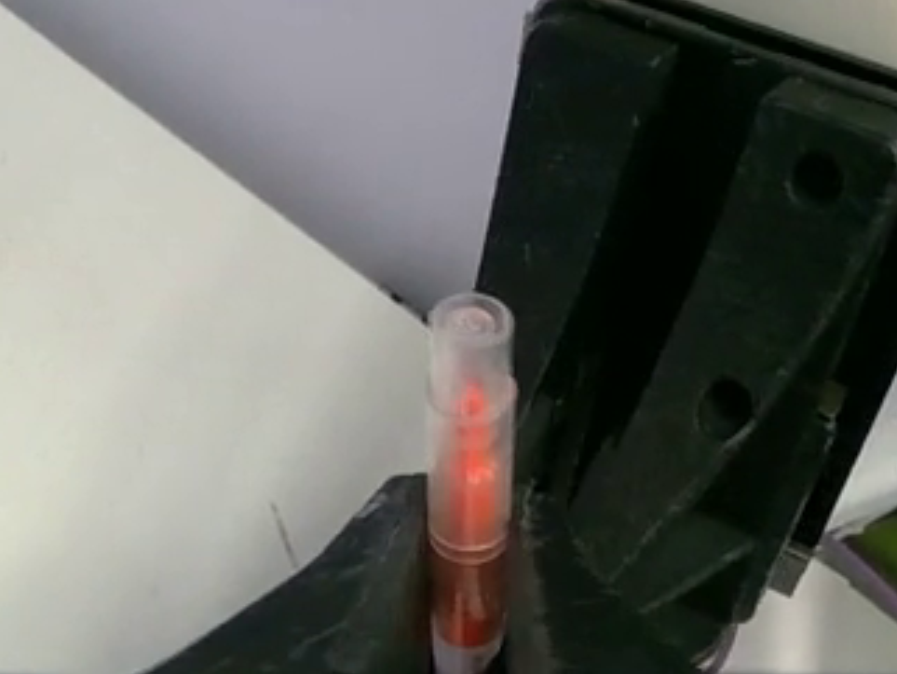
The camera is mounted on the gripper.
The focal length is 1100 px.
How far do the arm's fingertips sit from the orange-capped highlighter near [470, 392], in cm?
About 3.4 centimeters.
